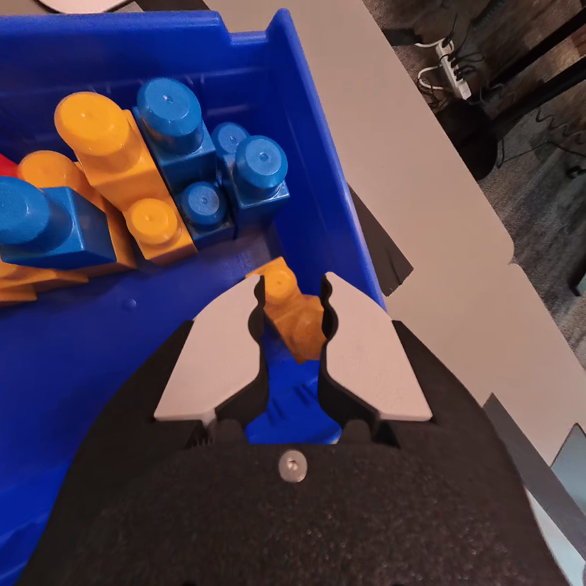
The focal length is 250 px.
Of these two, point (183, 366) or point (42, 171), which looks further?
point (42, 171)

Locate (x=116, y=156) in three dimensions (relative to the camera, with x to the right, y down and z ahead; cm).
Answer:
(-7.8, -6.1, 10.9)

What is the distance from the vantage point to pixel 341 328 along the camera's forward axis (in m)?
0.090

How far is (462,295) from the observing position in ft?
0.965

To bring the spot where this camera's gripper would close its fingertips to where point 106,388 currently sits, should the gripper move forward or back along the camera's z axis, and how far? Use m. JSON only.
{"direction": "forward", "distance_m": 0.040}

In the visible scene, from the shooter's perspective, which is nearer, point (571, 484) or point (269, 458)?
point (269, 458)

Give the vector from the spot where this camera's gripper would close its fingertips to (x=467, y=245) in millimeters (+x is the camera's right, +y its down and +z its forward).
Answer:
(208, -48, 149)

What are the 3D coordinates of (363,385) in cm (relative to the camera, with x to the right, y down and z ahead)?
(2.0, 2.6, 7.0)

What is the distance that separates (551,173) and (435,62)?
928 mm

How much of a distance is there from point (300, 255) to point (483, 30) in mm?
1935

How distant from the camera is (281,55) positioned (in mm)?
129

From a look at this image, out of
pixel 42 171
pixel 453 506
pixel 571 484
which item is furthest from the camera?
pixel 571 484

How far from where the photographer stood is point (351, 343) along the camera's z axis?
8.3 cm

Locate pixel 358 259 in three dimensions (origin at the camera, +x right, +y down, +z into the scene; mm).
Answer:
(37, -18, 137)

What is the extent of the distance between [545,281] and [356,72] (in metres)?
1.793

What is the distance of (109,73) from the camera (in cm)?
11.5

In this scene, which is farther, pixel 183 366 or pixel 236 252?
pixel 236 252

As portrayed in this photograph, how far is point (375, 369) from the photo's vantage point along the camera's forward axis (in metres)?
0.074

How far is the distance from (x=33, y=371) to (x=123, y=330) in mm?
60

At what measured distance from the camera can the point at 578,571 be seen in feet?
1.223

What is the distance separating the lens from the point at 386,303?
0.853 feet

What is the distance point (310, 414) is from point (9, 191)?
17.2cm

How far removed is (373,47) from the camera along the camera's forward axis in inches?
10.03

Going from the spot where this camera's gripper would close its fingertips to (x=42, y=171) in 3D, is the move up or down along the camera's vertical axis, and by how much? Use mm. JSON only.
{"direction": "up", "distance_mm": 53}

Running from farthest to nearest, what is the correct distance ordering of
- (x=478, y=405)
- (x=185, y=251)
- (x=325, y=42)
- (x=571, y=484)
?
1. (x=571, y=484)
2. (x=325, y=42)
3. (x=185, y=251)
4. (x=478, y=405)

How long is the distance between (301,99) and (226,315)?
0.121 m

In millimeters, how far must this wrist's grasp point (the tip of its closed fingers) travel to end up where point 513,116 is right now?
1342
